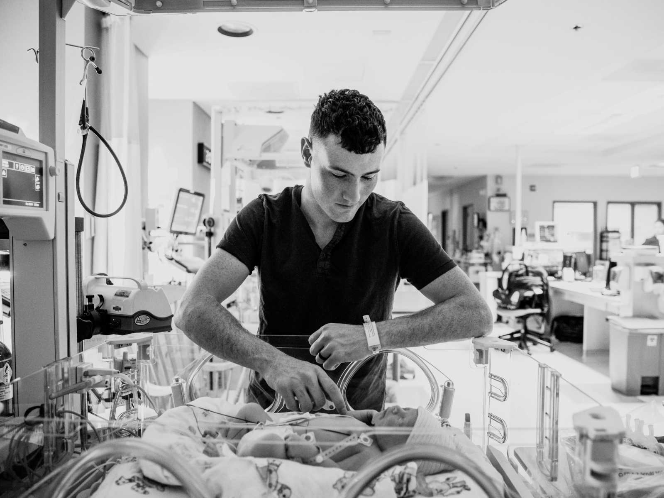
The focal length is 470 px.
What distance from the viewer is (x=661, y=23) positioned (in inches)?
130

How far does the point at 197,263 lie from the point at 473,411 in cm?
260

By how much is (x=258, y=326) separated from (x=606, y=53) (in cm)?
387

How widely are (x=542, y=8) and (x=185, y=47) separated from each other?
2.67 meters

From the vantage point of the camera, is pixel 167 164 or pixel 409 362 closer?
pixel 409 362

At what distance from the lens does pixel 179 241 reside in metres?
3.62

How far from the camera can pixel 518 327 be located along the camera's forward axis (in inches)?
251

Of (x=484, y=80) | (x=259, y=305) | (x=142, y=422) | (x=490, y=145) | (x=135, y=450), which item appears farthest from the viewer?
(x=490, y=145)

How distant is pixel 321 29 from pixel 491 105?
107 inches

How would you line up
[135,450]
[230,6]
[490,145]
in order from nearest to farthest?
1. [135,450]
2. [230,6]
3. [490,145]

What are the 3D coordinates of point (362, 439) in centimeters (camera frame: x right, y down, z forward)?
(4, 27, 67)

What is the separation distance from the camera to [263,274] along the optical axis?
134 centimetres

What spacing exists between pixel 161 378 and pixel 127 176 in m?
1.94

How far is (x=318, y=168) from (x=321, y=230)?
0.74 ft

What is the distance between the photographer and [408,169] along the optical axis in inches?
190

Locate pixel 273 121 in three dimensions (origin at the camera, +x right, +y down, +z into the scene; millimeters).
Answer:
(-724, -1574, 5773)

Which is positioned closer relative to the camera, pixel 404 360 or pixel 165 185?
pixel 404 360

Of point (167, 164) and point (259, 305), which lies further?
point (167, 164)

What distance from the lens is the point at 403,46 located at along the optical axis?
12.2 ft

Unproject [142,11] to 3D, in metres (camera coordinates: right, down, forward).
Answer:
(-0.45, -0.57, 1.12)

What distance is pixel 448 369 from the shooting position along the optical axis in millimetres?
1254

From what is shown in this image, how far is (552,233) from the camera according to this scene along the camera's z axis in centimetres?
840

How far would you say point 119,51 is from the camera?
3.06m
